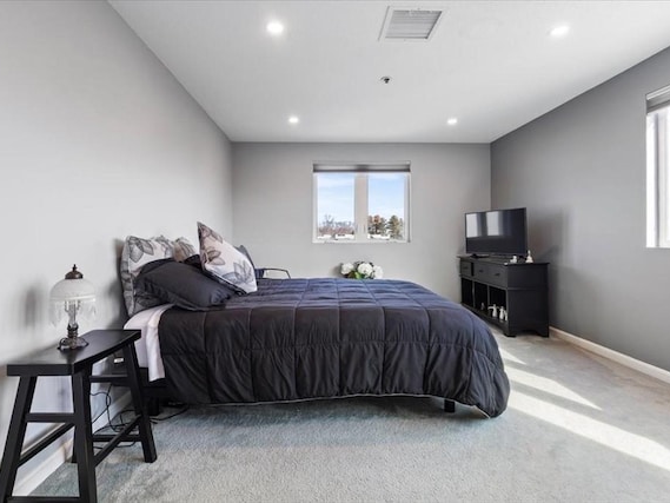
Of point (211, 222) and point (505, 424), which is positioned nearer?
point (505, 424)

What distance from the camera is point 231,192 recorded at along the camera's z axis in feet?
16.2

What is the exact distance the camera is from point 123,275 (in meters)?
2.07

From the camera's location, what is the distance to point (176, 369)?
6.24 ft

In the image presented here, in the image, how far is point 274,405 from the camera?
2248 millimetres

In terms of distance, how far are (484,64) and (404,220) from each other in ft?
8.76

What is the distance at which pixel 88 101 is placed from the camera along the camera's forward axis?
5.99 ft

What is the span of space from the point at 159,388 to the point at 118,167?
1359mm

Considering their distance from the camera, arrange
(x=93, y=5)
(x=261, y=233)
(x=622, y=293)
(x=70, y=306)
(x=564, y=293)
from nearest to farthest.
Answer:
(x=70, y=306)
(x=93, y=5)
(x=622, y=293)
(x=564, y=293)
(x=261, y=233)

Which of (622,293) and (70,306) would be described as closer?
(70,306)

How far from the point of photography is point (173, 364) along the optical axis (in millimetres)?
1900

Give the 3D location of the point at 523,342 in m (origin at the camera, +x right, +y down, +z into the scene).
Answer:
(1.99, 0.96, 3.67)

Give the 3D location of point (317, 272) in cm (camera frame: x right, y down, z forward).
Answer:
(-27, 32, 510)

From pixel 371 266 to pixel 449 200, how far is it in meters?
1.58

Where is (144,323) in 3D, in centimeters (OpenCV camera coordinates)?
(-109, 41, 192)

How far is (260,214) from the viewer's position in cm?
503

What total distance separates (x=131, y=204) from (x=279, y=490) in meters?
1.92

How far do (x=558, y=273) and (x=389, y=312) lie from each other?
2.82 m

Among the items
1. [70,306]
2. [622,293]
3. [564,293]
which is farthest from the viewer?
[564,293]

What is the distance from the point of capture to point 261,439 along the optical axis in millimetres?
1868

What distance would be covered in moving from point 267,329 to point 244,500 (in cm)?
79

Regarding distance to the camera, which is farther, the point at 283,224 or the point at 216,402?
the point at 283,224

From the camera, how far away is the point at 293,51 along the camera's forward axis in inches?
101
